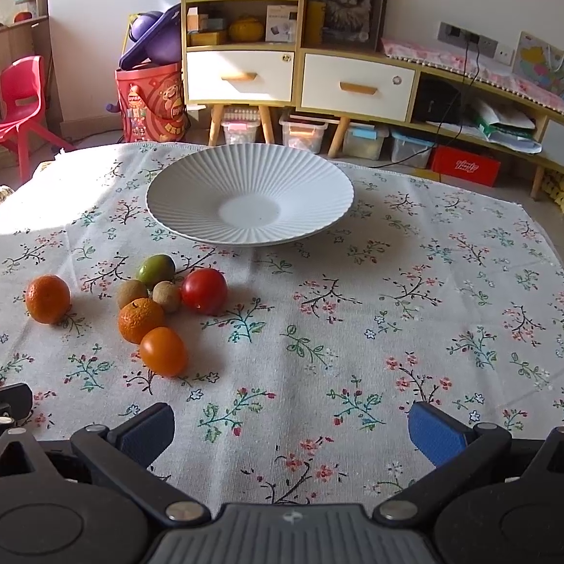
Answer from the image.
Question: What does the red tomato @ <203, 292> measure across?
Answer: roughly 36mm

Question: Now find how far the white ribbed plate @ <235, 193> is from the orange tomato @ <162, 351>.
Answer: roughly 230mm

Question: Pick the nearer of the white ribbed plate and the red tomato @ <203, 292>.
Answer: the red tomato

